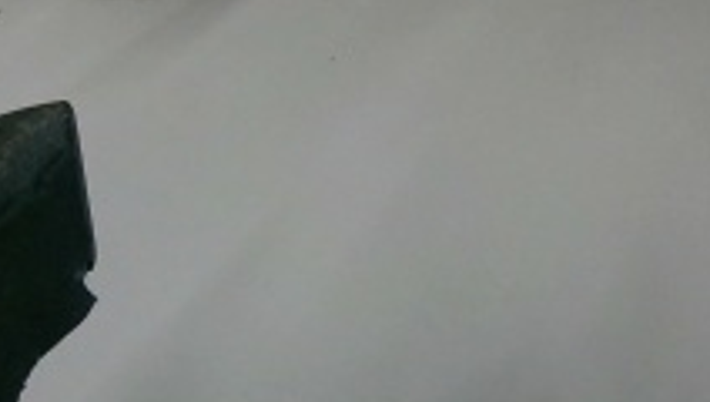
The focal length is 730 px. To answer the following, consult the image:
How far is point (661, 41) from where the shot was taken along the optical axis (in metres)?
0.20

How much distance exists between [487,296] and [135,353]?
78 mm

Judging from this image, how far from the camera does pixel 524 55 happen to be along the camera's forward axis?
21.0cm

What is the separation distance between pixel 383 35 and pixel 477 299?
0.10 m

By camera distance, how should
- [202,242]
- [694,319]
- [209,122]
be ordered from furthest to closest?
[209,122] → [202,242] → [694,319]

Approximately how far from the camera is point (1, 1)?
0.28 m

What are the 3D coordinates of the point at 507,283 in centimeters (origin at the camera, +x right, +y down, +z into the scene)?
(3.3, 1.8, 15.8)

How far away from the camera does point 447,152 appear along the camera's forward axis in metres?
0.19

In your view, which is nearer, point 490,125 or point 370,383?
point 370,383

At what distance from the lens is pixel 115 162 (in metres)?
0.21

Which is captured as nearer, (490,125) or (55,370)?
(55,370)

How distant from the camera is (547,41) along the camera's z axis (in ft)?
0.70

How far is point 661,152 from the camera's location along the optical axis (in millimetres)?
176

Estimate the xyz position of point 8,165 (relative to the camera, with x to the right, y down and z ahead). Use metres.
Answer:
(-0.039, -0.004, 0.082)

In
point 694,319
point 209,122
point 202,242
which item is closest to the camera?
point 694,319

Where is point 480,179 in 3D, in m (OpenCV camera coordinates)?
(0.031, -0.006, 0.179)

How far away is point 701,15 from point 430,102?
0.283ft

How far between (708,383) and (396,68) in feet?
0.40

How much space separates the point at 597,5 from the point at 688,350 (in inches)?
4.74

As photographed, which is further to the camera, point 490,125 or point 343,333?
point 490,125

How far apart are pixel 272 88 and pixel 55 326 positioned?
138mm

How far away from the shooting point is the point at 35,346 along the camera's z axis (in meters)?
0.09

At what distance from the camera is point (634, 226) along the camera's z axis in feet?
0.53
